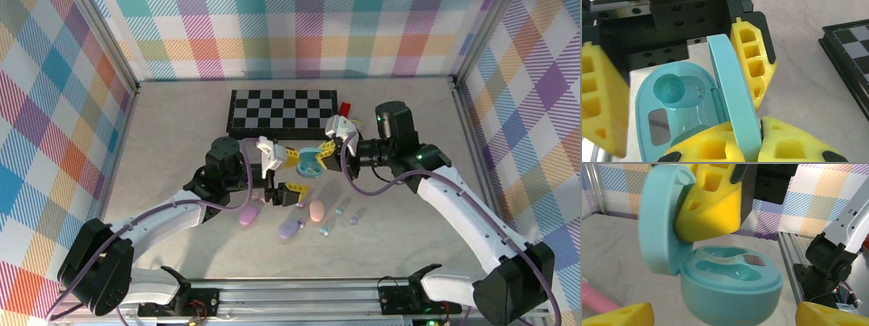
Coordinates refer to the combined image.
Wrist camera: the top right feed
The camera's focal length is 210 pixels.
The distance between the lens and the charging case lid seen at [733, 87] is 7.0 cm.
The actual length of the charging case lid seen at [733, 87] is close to 4.6 cm.
